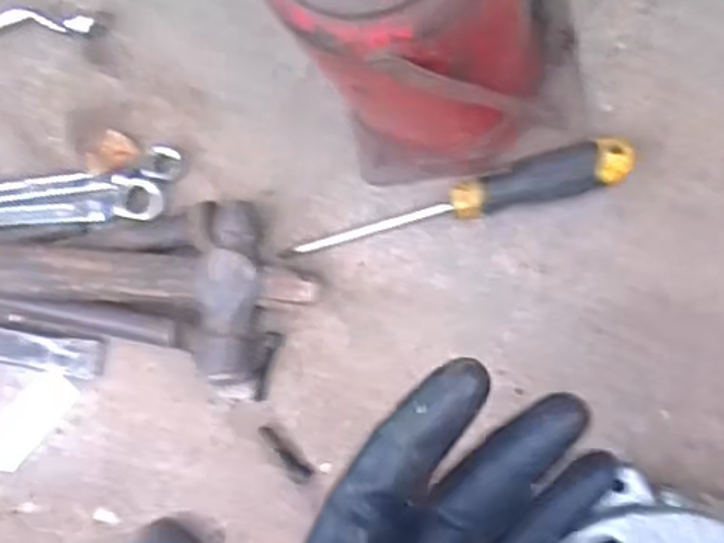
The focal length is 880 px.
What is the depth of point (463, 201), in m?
0.560
